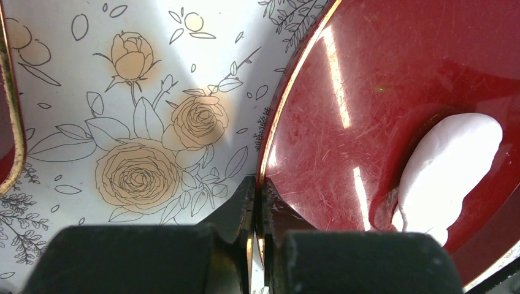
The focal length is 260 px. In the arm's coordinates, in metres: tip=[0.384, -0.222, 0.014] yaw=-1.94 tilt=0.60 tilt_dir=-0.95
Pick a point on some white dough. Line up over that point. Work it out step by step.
White dough: pixel (448, 165)
Going straight down, the gripper lands at: (256, 181)
Error right in the image ≈ 0.127 m
Error up in the image ≈ -0.002 m
Image right, in the arm's axes = (cos(yaw), sin(yaw)) = (cos(-1.94), sin(-1.94)) = (-0.361, -0.933)
Image up, in the arm's axes = (-sin(yaw), cos(yaw)) = (0.933, -0.361)
Move = error right × image right + error up × image up = 0.127 × (-0.361, -0.933) + (-0.002) × (0.933, -0.361) = (-0.048, -0.118) m
Target = tip + move = (0.384, -0.222) + (-0.048, -0.118) = (0.336, -0.340) m
Distance to move = √((-0.048)² + (-0.118)²) = 0.127 m
Already lined up (within 0.02 m)? 0.127 ≥ 0.02, so no
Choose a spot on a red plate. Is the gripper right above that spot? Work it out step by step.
Red plate: pixel (410, 62)
Going straight down, the gripper lands at: (256, 181)
Error right in the image ≈ 0.091 m
Error up in the image ≈ 0.063 m
Image right, in the arm's axes = (cos(yaw), sin(yaw)) = (cos(-1.94), sin(-1.94)) = (-0.361, -0.933)
Image up, in the arm's axes = (-sin(yaw), cos(yaw)) = (0.933, -0.361)
Move = error right × image right + error up × image up = 0.091 × (-0.361, -0.933) + 0.063 × (0.933, -0.361) = (0.026, -0.108) m
Target = tip + move = (0.384, -0.222) + (0.026, -0.108) = (0.410, -0.330) m
Distance to move = √(0.026² + (-0.108)²) = 0.111 m
Lined up (within 0.02 m)? 0.111 ≥ 0.02, so no
